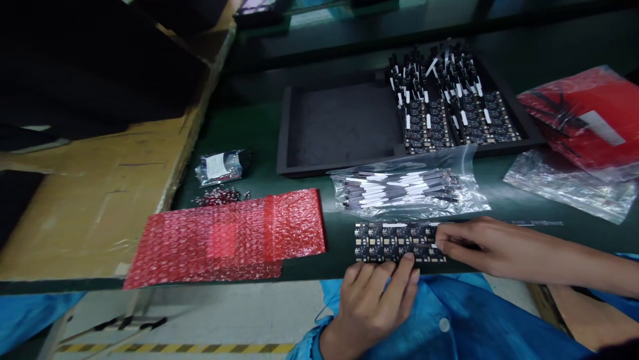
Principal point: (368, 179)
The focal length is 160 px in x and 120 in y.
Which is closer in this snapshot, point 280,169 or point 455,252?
point 455,252

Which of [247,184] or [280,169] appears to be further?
[247,184]

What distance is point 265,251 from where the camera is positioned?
258 mm

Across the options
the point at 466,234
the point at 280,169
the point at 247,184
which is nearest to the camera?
the point at 466,234

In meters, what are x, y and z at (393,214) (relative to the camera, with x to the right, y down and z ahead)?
(0.041, 0.077, 0.257)

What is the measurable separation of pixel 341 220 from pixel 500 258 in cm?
21.1

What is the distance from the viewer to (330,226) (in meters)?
0.267

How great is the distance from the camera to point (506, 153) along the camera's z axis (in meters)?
0.290

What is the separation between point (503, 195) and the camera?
0.252 m

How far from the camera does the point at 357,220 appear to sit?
26.2cm

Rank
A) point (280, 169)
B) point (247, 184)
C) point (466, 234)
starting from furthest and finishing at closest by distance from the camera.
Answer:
point (247, 184), point (280, 169), point (466, 234)

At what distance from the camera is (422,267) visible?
0.759ft

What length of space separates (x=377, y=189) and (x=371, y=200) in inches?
1.00

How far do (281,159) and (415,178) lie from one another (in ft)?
0.789

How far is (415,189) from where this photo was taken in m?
0.266

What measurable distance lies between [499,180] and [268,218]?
40.5 cm

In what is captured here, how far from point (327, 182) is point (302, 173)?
4.9 centimetres

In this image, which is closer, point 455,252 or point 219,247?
point 455,252

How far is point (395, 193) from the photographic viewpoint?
0.268 m

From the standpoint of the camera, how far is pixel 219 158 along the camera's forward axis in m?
0.313

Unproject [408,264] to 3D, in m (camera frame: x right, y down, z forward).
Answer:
(0.052, 0.150, 0.207)

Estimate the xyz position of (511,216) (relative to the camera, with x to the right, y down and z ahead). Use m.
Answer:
(0.216, 0.075, 0.236)

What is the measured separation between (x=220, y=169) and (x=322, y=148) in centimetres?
21.3
